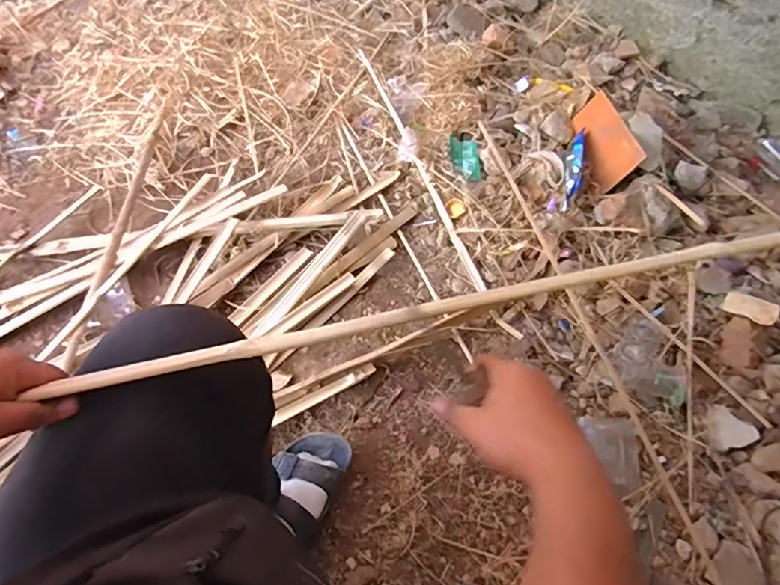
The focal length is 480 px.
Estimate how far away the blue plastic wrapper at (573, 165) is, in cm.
95.2
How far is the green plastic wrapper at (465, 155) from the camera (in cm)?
101.9
